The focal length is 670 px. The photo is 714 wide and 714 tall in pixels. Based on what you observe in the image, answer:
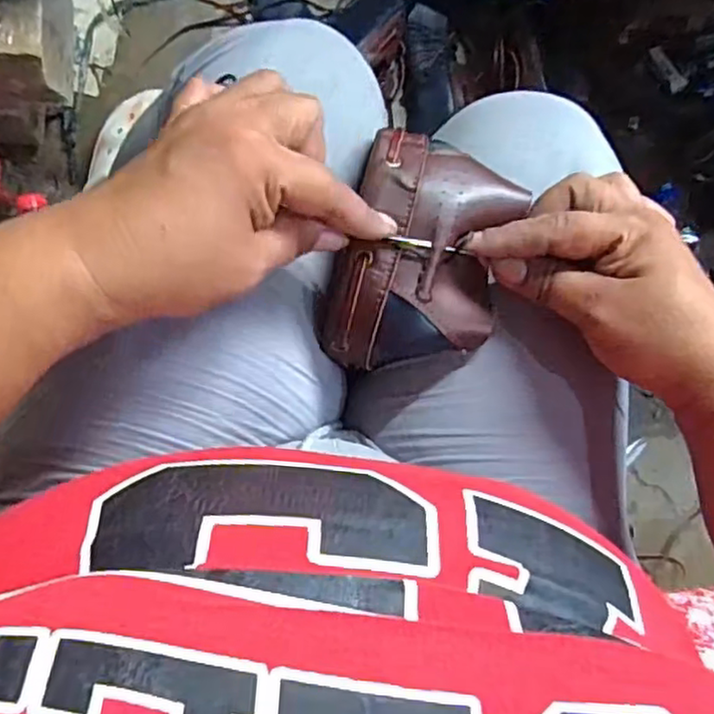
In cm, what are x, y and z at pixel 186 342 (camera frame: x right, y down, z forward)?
(-7.8, -0.7, 30.7)

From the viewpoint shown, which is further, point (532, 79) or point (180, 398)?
point (532, 79)

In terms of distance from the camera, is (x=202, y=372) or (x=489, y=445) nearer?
(x=202, y=372)

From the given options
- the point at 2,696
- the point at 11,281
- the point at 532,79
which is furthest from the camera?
the point at 532,79

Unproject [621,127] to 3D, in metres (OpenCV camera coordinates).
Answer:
(0.329, -0.285, 0.834)

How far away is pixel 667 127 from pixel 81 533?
31.69 inches

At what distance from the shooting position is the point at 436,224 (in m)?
0.316

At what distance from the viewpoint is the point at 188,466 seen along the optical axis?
0.241m

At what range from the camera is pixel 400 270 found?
1.033 feet

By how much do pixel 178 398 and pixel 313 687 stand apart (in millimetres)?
187

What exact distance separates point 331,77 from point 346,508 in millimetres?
221

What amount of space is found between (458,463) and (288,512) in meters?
0.149

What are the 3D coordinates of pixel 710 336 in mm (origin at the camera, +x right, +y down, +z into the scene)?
(150, -9, 284)

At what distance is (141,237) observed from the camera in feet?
0.775

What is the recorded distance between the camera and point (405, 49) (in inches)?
29.91

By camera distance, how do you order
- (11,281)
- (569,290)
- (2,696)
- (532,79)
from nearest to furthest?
(2,696) < (11,281) < (569,290) < (532,79)

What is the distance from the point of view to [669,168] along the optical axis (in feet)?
2.662

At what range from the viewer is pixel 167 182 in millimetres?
240

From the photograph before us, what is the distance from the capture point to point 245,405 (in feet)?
1.047

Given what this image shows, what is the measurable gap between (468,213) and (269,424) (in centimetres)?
13.9

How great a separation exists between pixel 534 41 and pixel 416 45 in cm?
13.3

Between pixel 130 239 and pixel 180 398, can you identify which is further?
pixel 180 398

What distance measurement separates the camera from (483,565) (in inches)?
8.57
